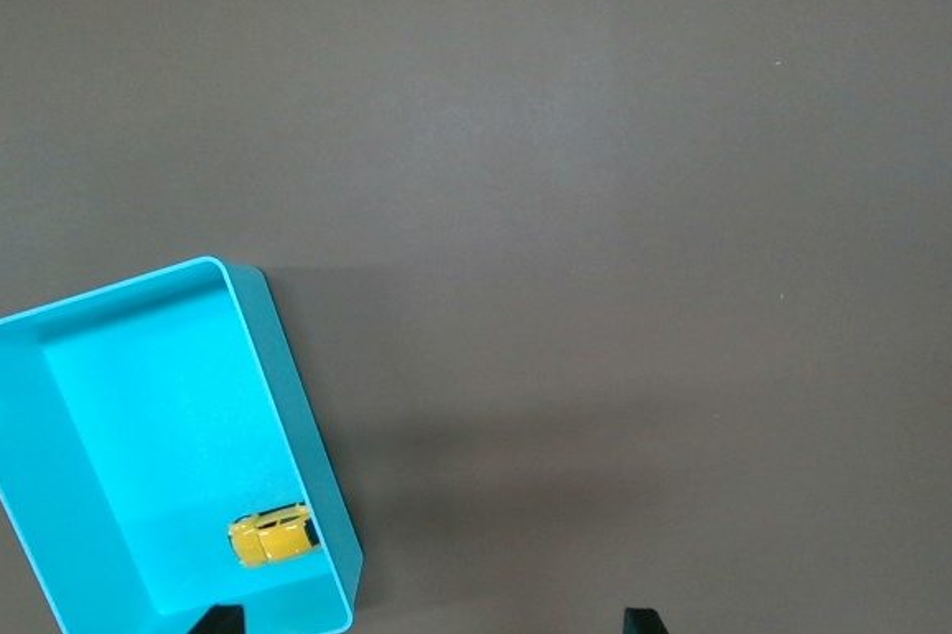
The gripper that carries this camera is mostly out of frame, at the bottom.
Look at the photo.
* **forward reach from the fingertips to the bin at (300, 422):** 389 mm
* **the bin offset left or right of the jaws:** left 144 mm
